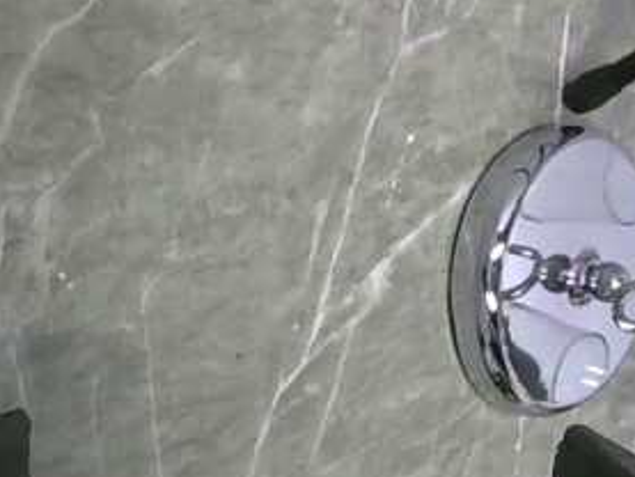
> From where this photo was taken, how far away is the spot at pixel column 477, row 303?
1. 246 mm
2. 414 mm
2. 414 mm
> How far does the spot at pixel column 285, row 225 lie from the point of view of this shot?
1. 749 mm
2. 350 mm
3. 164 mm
2. 350 mm
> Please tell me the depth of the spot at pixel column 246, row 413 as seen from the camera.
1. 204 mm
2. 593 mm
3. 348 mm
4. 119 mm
3. 348 mm
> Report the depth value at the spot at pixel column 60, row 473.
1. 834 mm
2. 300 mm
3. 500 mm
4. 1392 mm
2. 300 mm
